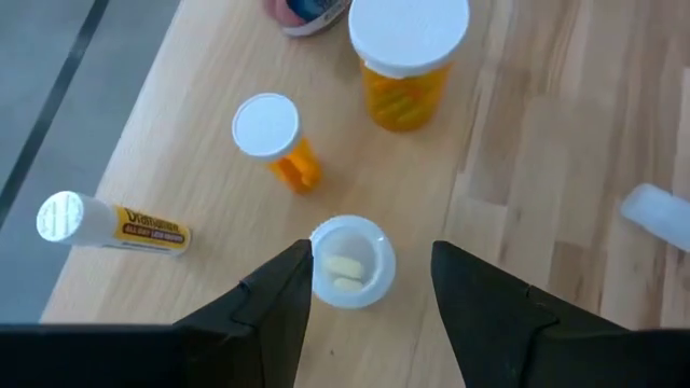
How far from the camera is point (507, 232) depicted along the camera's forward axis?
31.3 centimetres

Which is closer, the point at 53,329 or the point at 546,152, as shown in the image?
the point at 53,329

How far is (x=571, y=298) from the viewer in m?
0.295

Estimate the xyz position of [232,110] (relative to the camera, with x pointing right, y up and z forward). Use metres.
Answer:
(-0.067, 0.051, 0.203)

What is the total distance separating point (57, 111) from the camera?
1449 mm

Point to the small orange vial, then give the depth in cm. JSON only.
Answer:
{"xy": [274, 136], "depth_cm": 13.2}

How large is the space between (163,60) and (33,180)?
162.2 cm

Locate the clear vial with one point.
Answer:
(353, 262)

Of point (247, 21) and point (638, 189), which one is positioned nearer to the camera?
point (247, 21)

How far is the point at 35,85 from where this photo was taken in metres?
1.496

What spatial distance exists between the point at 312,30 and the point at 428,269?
0.492ft

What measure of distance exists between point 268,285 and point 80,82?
1861mm

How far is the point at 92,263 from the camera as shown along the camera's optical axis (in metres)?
0.195

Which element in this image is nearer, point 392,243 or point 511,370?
point 511,370

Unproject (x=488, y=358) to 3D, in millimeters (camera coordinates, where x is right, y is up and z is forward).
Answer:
(30, -34, 73)

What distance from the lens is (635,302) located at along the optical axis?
0.945 feet

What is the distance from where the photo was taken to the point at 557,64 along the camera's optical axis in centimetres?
34.4

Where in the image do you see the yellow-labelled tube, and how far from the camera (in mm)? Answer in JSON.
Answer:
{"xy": [108, 225], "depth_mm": 136}

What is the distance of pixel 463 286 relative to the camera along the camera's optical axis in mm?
84

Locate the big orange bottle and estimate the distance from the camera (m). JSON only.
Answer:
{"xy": [404, 54], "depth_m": 0.129}

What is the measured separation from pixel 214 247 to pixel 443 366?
129 millimetres
